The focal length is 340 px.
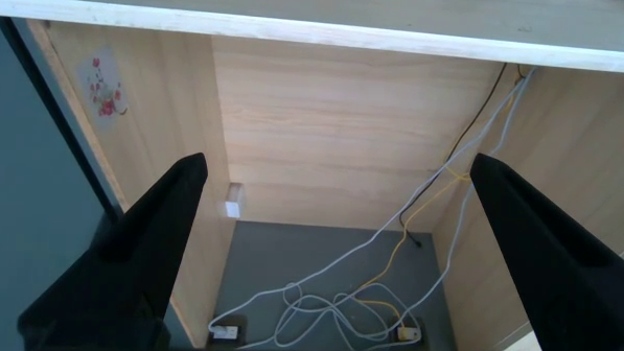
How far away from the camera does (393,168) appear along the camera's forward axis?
1.109 meters

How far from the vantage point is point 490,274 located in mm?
945

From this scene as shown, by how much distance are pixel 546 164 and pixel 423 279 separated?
61.4 centimetres

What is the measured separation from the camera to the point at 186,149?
2.392ft

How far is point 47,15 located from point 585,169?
834 millimetres

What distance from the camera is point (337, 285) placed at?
1.195 m

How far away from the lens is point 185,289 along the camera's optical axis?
806mm

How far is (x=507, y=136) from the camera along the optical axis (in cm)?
90.7

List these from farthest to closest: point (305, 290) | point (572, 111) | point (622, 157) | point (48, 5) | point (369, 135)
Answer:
point (305, 290)
point (369, 135)
point (572, 111)
point (622, 157)
point (48, 5)

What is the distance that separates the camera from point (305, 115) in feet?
3.182

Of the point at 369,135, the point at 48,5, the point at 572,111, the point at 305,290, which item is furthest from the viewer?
the point at 305,290

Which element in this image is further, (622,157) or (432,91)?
(432,91)

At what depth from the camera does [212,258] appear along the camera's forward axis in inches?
40.53

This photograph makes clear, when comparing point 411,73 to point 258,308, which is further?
point 258,308

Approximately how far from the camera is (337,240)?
130.2cm

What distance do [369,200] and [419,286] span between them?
1.139ft

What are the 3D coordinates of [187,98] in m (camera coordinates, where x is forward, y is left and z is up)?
(0.707, 0.247, 0.153)

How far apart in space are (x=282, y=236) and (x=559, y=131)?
35.85 inches

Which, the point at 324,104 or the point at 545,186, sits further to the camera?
the point at 324,104

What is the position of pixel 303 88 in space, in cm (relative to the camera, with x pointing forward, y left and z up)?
(90.9, 1.9, 22.4)

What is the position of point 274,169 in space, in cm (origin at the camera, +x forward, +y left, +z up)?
(112.6, 11.7, 1.6)

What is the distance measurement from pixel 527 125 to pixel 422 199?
0.437 metres

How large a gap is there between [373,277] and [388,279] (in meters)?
0.052
